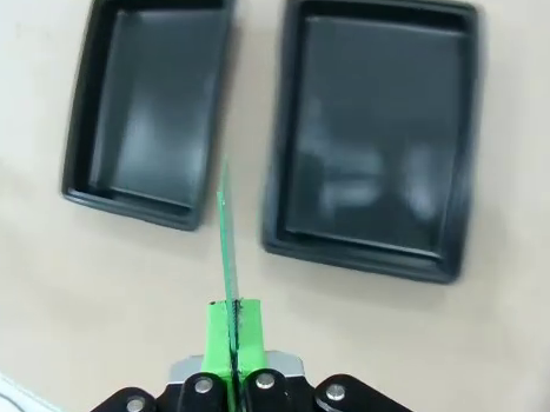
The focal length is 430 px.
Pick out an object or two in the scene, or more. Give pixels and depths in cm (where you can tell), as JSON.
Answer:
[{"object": "ESD trays", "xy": [134, 211], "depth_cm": 32.5}, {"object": "BCB", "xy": [225, 241]}]

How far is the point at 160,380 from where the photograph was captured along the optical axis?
359 millimetres

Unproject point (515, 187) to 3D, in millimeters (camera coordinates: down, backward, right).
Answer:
(-14, -271, 171)

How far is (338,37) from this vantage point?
29.8cm

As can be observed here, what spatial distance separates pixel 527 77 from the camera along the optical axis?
0.865ft

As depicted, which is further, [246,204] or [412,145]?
[246,204]

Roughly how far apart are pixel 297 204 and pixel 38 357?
13.40 inches

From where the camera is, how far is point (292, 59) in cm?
28.3

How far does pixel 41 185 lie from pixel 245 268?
228mm

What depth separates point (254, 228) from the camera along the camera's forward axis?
12.79 inches

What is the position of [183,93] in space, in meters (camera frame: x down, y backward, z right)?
(-0.092, -0.334, -0.074)

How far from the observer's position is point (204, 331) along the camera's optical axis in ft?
1.128

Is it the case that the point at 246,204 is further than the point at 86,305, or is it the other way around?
the point at 86,305

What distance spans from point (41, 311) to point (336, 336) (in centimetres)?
30.6

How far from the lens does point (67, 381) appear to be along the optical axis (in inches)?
15.53

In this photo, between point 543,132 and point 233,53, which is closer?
point 543,132

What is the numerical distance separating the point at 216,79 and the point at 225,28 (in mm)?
38

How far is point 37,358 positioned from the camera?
15.98 inches
